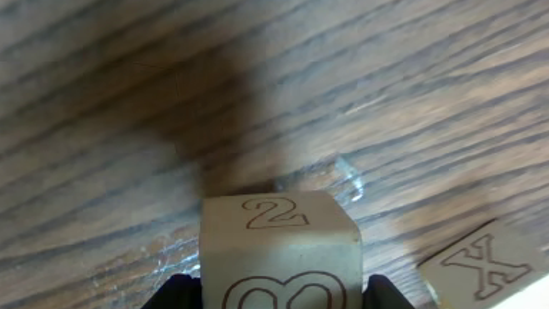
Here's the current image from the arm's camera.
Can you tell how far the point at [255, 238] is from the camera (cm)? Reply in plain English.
The camera sees the point at [255, 238] at a depth of 9.0 cm.

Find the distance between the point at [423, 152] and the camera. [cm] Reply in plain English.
The camera sees the point at [423, 152] at a depth of 13.9 cm.

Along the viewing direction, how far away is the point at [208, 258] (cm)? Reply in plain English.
From where the picture was taken, the point at [208, 258] is about 8.8 cm away.

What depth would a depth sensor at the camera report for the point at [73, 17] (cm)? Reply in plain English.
The depth at the point at [73, 17] is 11.0 cm.

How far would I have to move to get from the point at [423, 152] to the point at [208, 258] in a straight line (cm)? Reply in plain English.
As the crow flies, the point at [423, 152] to the point at [208, 258] is 8.0 cm.

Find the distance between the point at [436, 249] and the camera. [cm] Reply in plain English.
Along the camera's viewing axis, the point at [436, 249] is 15.1 cm out.

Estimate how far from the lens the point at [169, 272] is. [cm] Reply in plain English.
From the lens, the point at [169, 272] is about 13.7 cm away.

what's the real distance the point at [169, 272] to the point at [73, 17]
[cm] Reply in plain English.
Going straight from the point at [169, 272] to the point at [73, 17] covers 7.5 cm.

